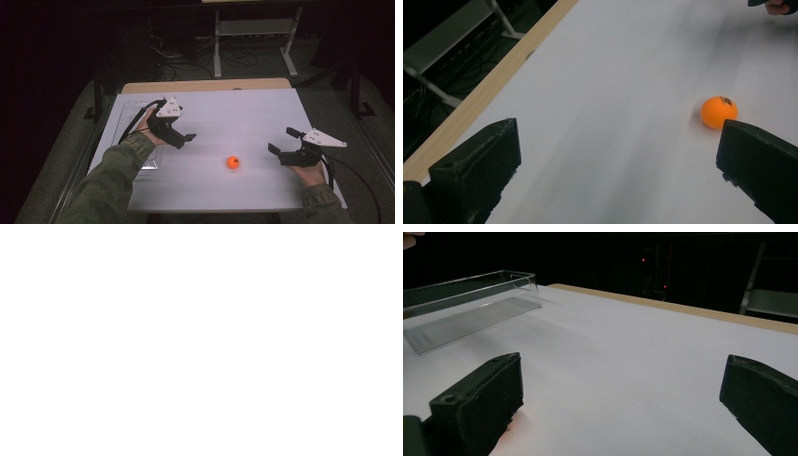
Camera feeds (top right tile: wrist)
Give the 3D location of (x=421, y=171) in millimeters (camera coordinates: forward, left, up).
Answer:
(337, 300, -99)

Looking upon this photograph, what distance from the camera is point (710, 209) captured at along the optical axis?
0.705ft

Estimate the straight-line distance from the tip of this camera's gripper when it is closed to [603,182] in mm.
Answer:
162

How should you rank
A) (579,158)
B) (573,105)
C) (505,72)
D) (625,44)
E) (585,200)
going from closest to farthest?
1. (585,200)
2. (579,158)
3. (573,105)
4. (625,44)
5. (505,72)

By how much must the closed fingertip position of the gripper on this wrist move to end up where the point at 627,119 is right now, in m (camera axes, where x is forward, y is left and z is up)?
(0.184, -0.031, -0.003)

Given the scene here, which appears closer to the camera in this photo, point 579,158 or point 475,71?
point 579,158

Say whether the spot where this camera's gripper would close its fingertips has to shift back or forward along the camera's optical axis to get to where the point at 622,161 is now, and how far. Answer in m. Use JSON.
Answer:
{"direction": "forward", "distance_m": 0.151}

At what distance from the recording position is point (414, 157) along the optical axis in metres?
0.37

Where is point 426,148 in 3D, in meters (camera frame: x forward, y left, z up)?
(0.373, 0.324, -0.067)

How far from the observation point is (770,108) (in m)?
0.26

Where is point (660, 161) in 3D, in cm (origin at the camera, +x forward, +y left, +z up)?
(25.3, -7.5, -6.2)

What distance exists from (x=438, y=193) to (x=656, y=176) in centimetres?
23.0

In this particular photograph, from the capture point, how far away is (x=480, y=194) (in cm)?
5.8

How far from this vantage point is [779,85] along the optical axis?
27.6 cm

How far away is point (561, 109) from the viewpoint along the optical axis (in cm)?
33.3

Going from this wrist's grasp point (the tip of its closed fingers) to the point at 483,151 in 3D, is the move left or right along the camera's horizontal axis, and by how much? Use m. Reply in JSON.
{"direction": "left", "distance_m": 0.045}

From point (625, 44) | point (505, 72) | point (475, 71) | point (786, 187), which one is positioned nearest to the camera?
point (786, 187)

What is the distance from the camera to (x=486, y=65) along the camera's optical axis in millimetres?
1646

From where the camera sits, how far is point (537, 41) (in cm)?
48.6

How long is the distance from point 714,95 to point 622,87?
136 millimetres

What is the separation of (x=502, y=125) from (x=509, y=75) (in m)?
0.40

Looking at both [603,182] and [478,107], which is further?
[478,107]

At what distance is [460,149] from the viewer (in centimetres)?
6.0

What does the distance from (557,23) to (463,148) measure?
51.3 centimetres

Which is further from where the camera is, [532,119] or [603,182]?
[532,119]

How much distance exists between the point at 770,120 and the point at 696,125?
0.289 feet
